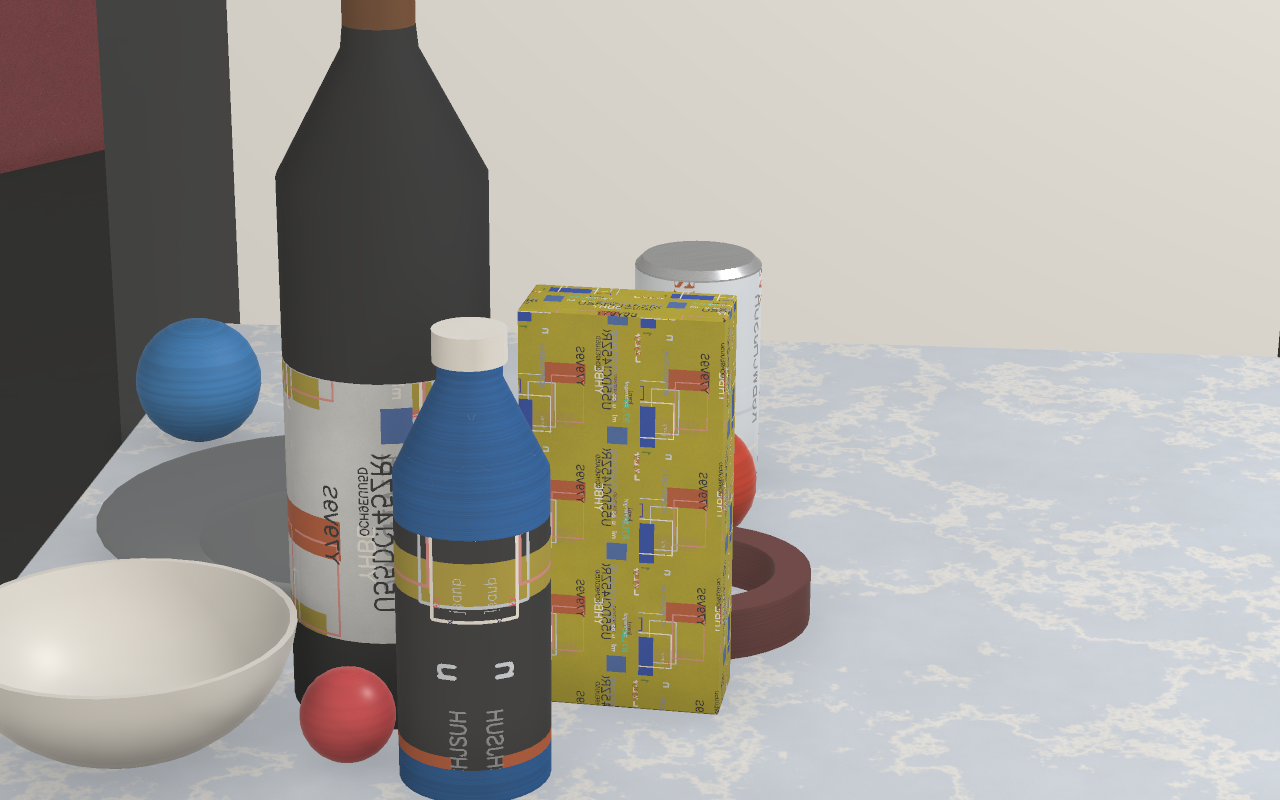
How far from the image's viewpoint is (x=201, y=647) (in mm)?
1189

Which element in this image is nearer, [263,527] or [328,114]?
[328,114]

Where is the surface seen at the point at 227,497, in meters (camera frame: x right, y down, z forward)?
(-0.212, 0.050, 1.396)

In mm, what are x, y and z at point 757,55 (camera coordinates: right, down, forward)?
(75, -220, 1730)

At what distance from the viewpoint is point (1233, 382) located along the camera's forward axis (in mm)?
1604

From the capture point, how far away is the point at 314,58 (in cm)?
175.5

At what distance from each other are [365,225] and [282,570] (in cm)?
28.1

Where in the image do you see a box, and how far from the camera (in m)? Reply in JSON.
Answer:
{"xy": [635, 489], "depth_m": 1.143}

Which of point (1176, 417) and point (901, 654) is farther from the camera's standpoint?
point (1176, 417)

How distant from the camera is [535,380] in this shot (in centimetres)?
113.4

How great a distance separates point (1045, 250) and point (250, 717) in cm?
76.6

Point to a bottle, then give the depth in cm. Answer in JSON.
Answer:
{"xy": [366, 318], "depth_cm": 109.5}

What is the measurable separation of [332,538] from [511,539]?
0.351ft

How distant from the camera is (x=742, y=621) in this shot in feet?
4.007

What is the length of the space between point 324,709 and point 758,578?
0.267 m

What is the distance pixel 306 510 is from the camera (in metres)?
1.138

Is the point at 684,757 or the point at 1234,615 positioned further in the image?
the point at 1234,615

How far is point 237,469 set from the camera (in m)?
1.421

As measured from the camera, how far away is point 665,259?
140.3cm
